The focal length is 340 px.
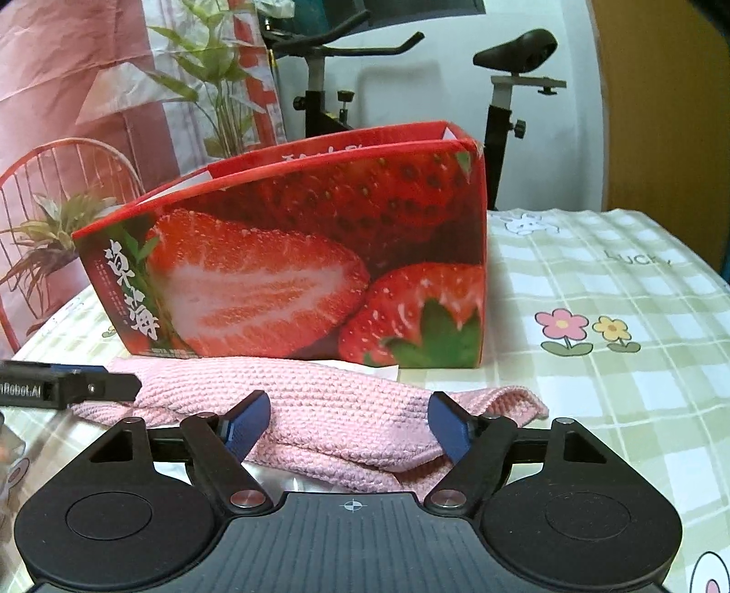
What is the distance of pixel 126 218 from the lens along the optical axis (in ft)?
0.61

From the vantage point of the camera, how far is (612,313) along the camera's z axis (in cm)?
20.1

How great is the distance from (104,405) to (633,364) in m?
0.36

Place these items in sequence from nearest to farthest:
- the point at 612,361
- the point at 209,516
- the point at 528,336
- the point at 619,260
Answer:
the point at 209,516, the point at 612,361, the point at 528,336, the point at 619,260

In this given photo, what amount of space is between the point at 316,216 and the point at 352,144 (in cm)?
22.6

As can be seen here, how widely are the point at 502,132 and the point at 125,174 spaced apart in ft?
3.04

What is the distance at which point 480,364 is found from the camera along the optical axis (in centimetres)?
19.2

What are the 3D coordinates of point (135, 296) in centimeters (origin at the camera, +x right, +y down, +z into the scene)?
(-16.5, -1.7, 22.7)

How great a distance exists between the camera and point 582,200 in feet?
2.88

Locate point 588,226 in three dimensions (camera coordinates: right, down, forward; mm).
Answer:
(306, -117, 344)

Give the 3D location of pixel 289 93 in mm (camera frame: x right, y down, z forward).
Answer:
(-217, -824, 1039)

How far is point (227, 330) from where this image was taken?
22.1 cm

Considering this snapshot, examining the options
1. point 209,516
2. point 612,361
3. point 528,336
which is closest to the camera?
point 209,516

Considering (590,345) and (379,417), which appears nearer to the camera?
(379,417)

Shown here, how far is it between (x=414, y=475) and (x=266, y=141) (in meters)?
1.01

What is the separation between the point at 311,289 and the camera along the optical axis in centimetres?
18.5

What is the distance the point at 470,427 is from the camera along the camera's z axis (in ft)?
0.29

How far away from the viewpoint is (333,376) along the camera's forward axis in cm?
14.4

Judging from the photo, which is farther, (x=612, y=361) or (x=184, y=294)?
(x=184, y=294)

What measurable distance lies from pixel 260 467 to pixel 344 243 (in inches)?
4.47

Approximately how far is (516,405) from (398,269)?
0.09m

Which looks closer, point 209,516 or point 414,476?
point 209,516

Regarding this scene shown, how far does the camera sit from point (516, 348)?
19.8 centimetres
